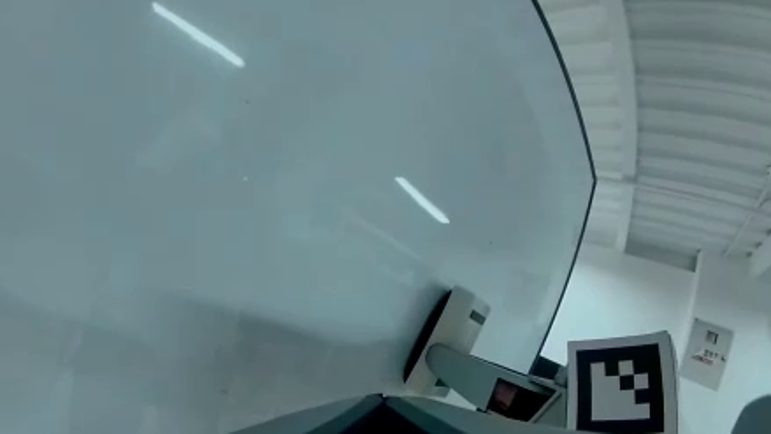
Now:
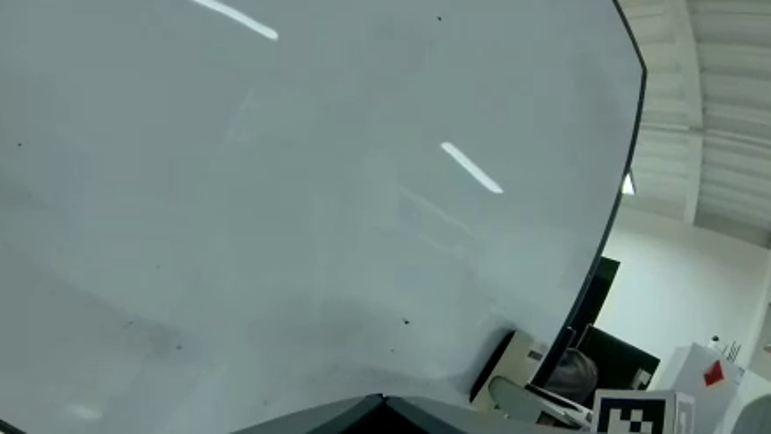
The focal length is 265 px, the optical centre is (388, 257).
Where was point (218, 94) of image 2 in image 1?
[396, 331]
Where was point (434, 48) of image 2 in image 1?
[487, 265]
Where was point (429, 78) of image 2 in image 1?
[482, 285]
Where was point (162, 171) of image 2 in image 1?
[364, 378]
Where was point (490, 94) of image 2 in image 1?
[506, 276]
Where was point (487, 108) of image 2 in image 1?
[504, 286]
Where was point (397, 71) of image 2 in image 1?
[470, 288]
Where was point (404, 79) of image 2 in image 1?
[472, 291]
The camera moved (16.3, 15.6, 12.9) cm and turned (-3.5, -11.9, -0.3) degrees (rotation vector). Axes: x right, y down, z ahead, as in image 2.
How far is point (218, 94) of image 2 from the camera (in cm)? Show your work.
Same point in image 1: (396, 331)
Lens distortion: too large to triangulate
Estimated depth ~ 12.8 cm
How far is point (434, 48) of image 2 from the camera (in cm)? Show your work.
Same point in image 1: (487, 265)
Lens distortion: too large to triangulate
Estimated depth ~ 17.6 cm
